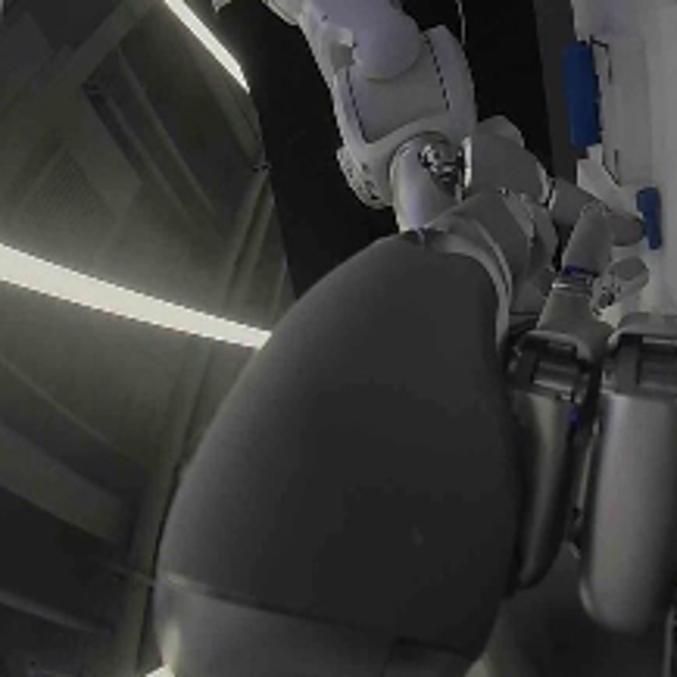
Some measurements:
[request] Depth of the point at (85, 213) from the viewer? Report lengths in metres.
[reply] 2.662 m or so.
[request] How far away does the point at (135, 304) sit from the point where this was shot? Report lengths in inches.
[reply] Maybe 88.2 in.
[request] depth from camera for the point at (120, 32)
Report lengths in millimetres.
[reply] It's about 2341 mm away.
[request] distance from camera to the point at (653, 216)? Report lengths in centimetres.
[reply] Roughly 17.3 cm.
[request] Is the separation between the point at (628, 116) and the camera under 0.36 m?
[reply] yes
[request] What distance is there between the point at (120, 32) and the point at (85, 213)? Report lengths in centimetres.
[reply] roughly 97.4 cm
